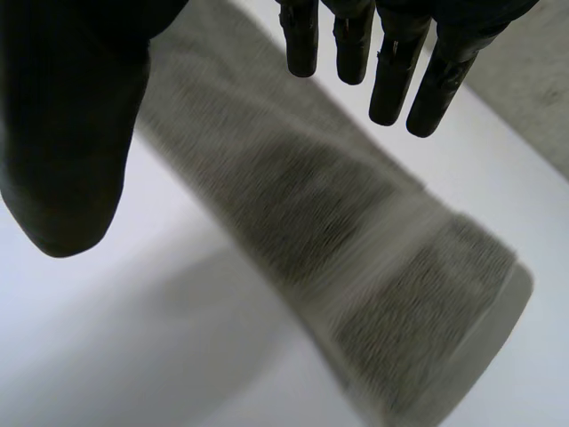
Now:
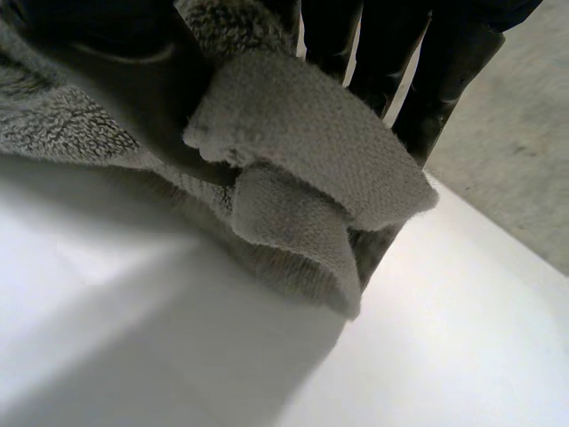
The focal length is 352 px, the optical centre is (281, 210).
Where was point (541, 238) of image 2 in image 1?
out of view
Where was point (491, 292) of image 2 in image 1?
out of view
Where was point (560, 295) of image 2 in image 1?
out of view
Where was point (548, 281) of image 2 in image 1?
out of view
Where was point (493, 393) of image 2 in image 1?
out of view
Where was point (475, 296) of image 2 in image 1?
out of view
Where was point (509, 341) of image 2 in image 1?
out of view
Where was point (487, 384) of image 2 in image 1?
out of view
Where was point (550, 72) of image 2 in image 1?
out of view
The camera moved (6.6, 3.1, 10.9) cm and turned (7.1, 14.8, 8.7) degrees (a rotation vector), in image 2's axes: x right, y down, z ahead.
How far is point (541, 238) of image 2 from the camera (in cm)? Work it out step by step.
Same point in image 1: out of view, so can't triangulate
Depth by eye ≈ 52.7 cm
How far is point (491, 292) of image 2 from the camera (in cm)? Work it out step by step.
Same point in image 1: out of view, so can't triangulate
Depth by eye ≈ 33.2 cm
